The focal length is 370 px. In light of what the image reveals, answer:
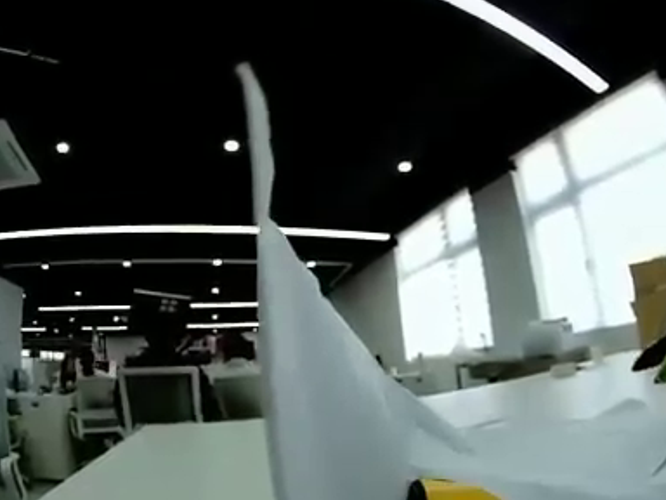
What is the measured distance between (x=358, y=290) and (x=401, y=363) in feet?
5.240

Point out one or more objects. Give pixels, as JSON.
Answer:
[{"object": "paper sheet", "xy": [318, 462]}]

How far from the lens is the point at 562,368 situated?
112.4cm

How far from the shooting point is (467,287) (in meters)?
3.721

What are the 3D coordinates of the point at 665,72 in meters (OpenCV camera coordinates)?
(2.244, -1.464, 1.590)

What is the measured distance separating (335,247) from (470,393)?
455.3cm

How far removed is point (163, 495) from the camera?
0.296m

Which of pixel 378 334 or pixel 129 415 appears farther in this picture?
pixel 378 334

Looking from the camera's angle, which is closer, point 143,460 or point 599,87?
point 143,460

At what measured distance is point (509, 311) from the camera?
306.2cm

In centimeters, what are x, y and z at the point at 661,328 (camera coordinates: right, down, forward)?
(144.5, 29.8, 111.1)

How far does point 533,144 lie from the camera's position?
290.1 centimetres

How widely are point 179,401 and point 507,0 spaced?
10.054 ft

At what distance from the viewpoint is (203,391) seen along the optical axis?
1.756 metres

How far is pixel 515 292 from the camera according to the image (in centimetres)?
300.6

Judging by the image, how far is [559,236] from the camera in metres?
2.633

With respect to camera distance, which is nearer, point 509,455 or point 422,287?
point 509,455

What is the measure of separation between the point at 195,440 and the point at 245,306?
538.0 cm
